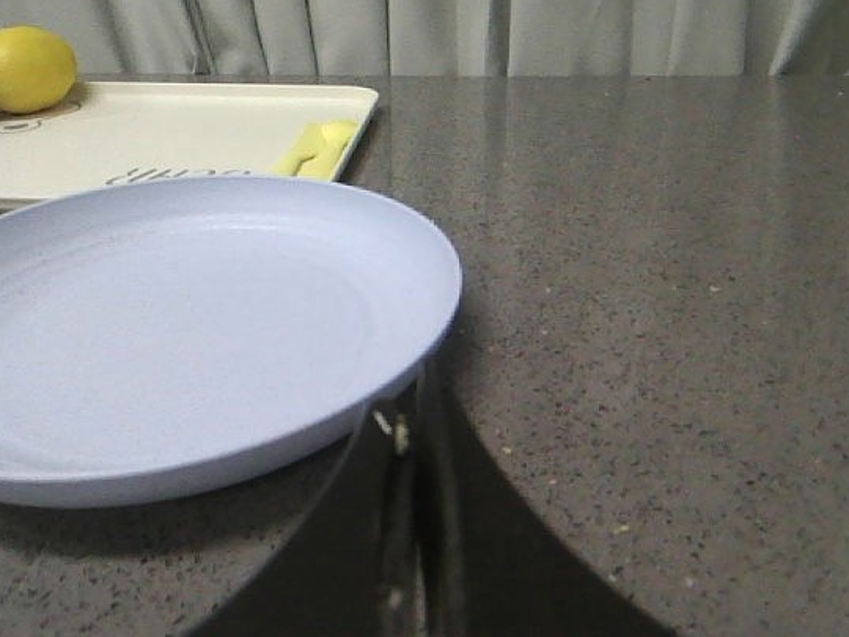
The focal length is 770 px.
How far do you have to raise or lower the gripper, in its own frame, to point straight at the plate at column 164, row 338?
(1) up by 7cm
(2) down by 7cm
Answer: (2)
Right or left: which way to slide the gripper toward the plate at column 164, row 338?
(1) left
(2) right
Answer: (1)
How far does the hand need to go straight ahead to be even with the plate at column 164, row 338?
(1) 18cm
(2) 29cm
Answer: (1)
